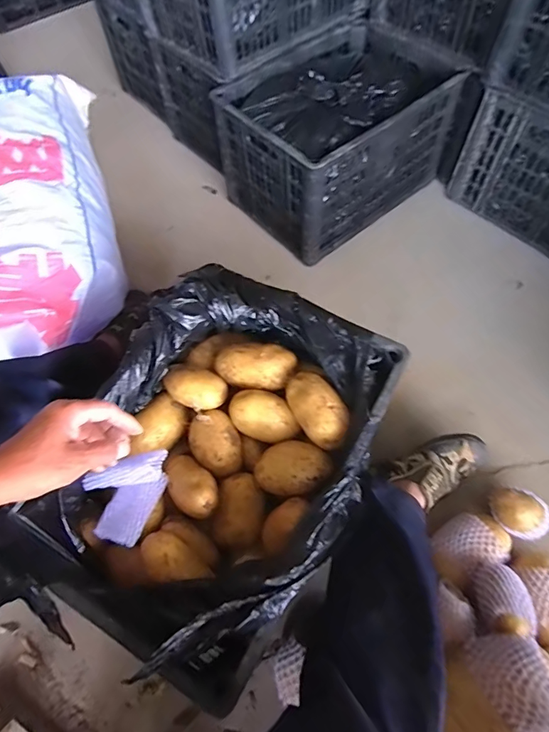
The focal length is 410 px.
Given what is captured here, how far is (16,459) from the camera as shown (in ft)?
1.166

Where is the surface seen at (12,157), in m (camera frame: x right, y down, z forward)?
(-0.539, -0.429, 0.853)

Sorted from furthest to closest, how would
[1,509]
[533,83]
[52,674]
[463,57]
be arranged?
[463,57] > [533,83] > [52,674] > [1,509]

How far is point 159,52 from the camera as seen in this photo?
1036mm

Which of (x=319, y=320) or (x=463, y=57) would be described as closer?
(x=319, y=320)

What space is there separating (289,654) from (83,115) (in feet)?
4.374

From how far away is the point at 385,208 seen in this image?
3.478 ft

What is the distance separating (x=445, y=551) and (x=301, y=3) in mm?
1122

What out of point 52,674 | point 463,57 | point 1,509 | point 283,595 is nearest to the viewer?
point 283,595

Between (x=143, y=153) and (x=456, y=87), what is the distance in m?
0.807

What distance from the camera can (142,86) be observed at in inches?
48.38

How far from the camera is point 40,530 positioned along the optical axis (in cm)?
50.5

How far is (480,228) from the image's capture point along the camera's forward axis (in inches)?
40.99

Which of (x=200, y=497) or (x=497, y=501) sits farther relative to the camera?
(x=497, y=501)

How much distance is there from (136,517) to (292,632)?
325mm

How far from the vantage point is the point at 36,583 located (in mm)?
475

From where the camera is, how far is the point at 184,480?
1.825 ft

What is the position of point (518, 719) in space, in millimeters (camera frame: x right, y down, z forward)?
(279, 404, 474)

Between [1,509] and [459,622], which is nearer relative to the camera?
[1,509]

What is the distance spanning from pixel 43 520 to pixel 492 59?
1102mm

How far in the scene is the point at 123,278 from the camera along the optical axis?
886 mm

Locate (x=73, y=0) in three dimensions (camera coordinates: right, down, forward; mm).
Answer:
(-790, -1439, 1631)

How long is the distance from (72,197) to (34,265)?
0.191 m
